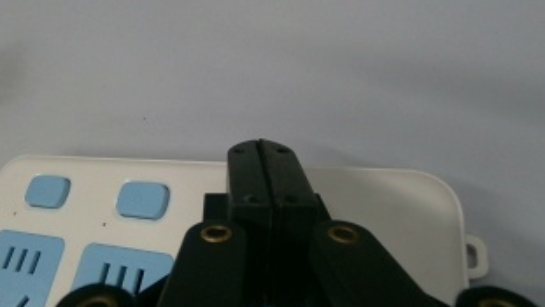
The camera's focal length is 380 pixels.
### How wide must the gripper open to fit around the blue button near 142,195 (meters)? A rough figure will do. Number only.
0.01

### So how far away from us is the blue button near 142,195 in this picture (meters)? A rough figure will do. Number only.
0.13

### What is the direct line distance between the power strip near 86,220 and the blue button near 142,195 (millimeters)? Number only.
22

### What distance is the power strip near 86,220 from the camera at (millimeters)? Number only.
130

